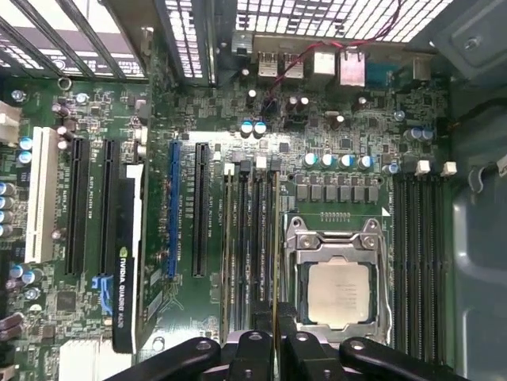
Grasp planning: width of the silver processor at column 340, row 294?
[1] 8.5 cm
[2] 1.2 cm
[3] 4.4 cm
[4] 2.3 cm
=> 3
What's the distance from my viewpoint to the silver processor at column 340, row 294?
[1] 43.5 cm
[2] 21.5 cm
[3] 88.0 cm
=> 2
